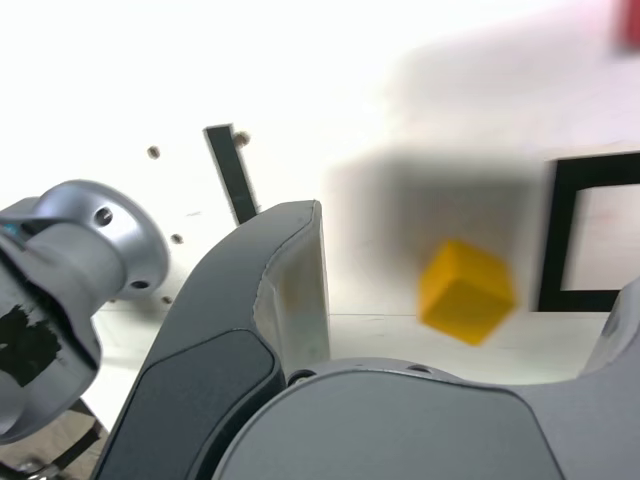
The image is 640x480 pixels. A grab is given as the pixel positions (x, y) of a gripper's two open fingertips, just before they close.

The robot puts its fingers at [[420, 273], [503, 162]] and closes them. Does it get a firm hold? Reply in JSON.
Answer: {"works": false, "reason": "finger_hits_object"}

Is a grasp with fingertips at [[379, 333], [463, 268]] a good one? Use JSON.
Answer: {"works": false, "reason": "finger_hits_object"}

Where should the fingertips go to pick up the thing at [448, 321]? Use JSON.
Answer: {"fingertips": [[401, 290], [530, 277]]}

